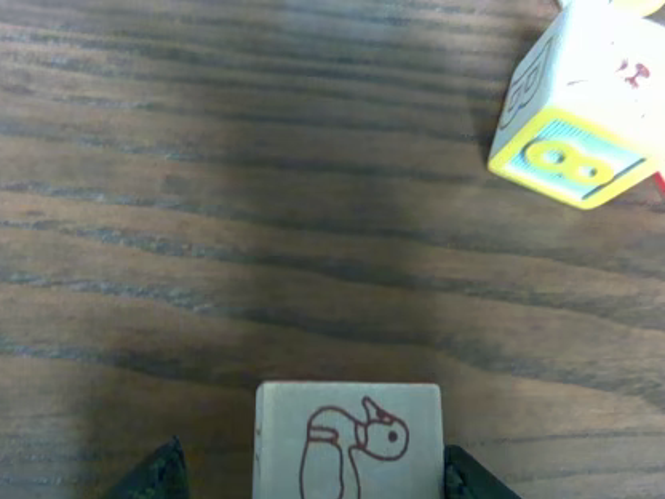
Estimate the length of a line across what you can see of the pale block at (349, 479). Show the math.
True span ≈ 2.9 cm
Opposite edges: (254, 479), (442, 479)
Span in the image = 442 - 254 = 188 px
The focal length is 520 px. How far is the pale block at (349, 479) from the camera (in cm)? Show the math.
Depth = focal length * true span / span in the image = 520 * 2.9 / 188 = 8.0 cm
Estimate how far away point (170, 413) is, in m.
0.108
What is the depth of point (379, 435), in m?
0.081
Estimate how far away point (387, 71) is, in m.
0.136
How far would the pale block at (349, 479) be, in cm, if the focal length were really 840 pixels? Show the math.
Depth = focal length * true span / span in the image = 840 * 2.9 / 188 = 13.0 cm
